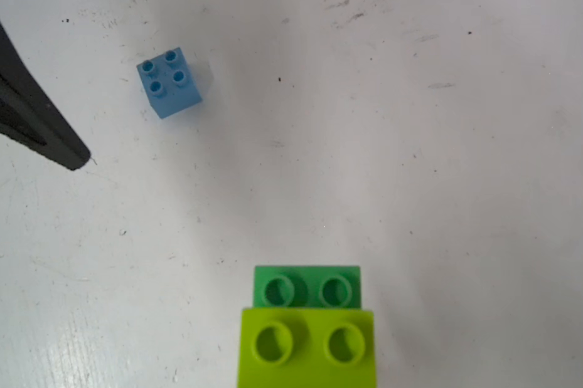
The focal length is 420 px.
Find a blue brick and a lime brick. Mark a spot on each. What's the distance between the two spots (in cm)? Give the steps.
Blue brick: pixel (170, 82), depth ~ 26.0 cm
Lime brick: pixel (308, 382), depth ~ 8.0 cm
Gap in the image plane ~ 12.6 cm
Depth gap = 26.0 - 8.0 = 18.0 cm
Total distance = sqrt(gap in the image plane**2 + depth gap**2) = sqrt(12.6**2 + 18.0**2) = 22.0 cm
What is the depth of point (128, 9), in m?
0.297
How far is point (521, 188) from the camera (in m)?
0.251
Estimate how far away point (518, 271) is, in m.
0.238
